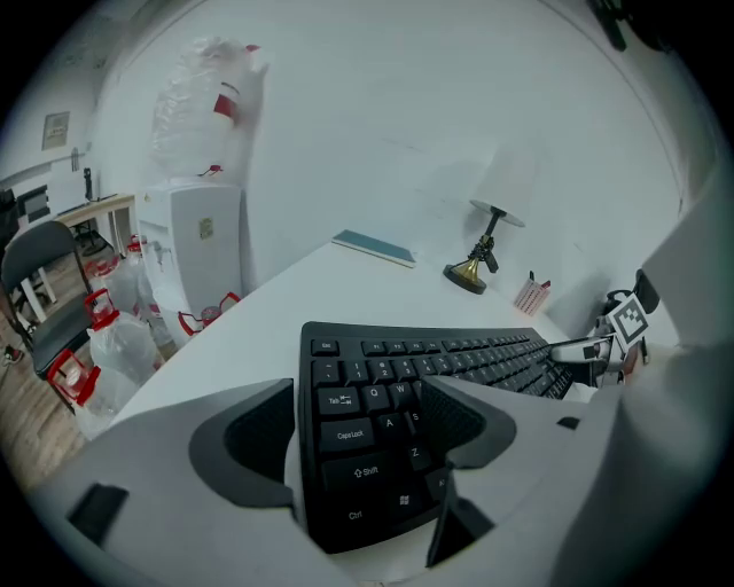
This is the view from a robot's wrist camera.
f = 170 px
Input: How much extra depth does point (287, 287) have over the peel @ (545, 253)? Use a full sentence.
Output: No peel in view, so I can't say.
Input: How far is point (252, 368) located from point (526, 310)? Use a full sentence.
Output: The Euclidean distance from point (252, 368) to point (526, 310) measures 66.5 centimeters.
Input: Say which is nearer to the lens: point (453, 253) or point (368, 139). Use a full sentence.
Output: Between point (453, 253) and point (368, 139), the one that comes first in depth is point (368, 139).
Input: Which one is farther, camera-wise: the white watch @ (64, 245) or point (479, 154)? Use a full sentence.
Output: I can't answer that: there isn't a white watch in the photo.
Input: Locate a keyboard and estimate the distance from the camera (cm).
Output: (459, 360), 11.7 centimeters
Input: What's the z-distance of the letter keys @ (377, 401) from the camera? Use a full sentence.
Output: The estimated depth of the letter keys @ (377, 401) from the camera is 8.9 centimeters.
